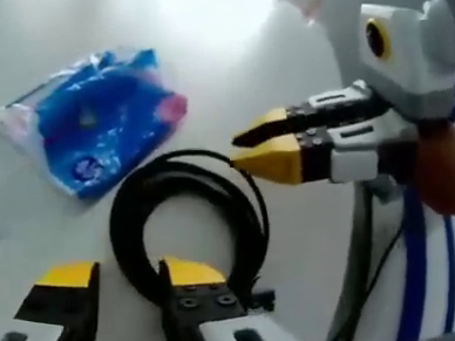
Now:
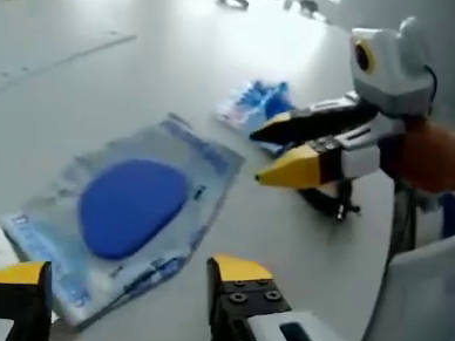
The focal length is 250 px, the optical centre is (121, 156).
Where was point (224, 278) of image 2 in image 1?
on the gripper
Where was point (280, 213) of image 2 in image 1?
hidden
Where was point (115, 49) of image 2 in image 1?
out of view
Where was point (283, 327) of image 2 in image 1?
on the gripper
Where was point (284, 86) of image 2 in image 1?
[150, 56]
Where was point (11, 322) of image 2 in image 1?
on the gripper
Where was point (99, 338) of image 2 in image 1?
out of view
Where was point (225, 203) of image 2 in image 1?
out of view
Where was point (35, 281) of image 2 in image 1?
on the gripper
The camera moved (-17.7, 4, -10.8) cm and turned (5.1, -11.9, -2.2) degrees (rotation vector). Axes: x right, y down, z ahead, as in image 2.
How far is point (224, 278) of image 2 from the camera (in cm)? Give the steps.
Same point in image 1: it moves with the camera, so can't triangulate
Depth by eye: about 8.7 cm
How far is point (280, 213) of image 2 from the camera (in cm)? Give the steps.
Same point in image 1: hidden, so can't triangulate
Depth by eye: about 21.9 cm
